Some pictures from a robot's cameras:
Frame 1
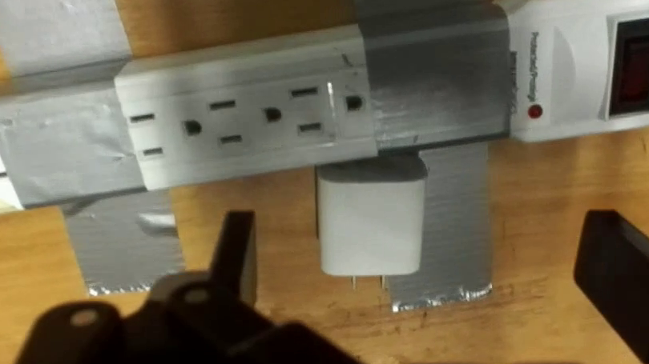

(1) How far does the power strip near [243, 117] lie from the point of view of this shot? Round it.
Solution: around 21 centimeters
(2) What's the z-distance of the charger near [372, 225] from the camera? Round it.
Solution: around 22 centimeters
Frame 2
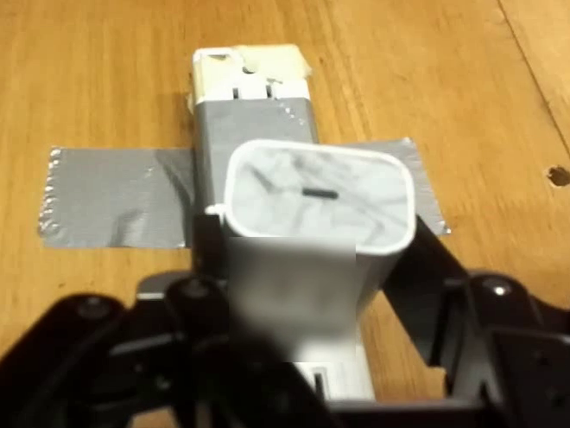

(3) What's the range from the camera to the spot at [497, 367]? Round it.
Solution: around 9 centimeters
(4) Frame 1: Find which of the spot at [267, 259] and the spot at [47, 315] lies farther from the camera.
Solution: the spot at [267, 259]
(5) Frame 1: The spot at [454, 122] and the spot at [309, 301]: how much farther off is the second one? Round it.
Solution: around 7 centimeters
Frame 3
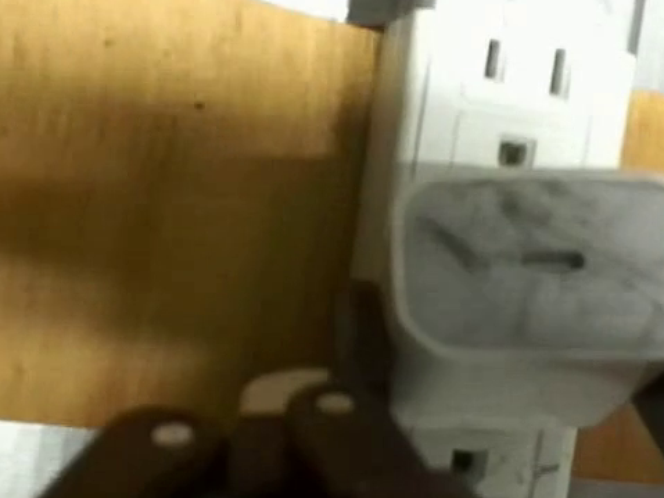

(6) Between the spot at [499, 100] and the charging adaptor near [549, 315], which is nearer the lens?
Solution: the charging adaptor near [549, 315]
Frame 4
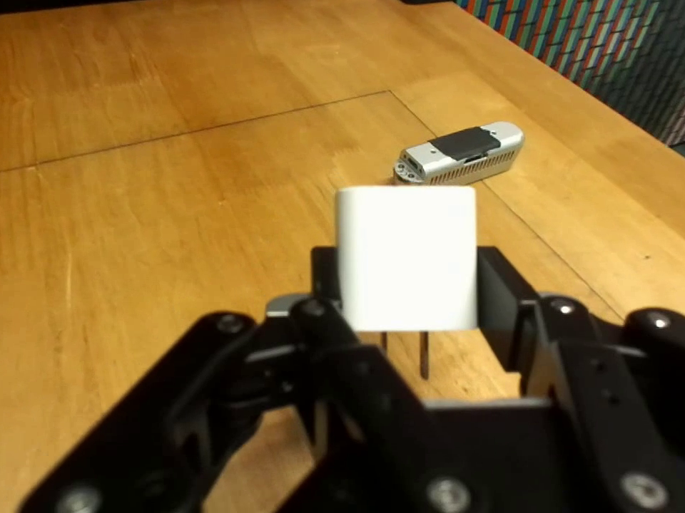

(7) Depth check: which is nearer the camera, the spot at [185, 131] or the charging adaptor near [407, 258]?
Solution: the charging adaptor near [407, 258]
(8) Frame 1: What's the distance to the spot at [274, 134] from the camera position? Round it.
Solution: around 21 centimeters
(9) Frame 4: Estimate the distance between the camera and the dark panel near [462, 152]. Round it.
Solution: around 30 centimeters
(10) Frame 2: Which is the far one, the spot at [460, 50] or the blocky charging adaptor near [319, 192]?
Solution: the spot at [460, 50]
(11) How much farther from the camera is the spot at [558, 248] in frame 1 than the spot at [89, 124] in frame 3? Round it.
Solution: 7 centimeters
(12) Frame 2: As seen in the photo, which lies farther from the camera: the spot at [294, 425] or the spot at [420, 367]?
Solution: the spot at [420, 367]
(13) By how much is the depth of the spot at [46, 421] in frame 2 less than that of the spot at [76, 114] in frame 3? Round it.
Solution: 11 centimeters
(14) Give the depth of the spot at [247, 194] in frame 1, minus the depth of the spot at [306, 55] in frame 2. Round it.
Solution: -4 centimeters
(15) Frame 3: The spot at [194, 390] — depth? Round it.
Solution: around 20 centimeters
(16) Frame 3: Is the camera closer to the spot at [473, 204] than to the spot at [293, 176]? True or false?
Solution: true
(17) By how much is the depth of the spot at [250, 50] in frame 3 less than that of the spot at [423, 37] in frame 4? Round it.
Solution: 26 centimeters
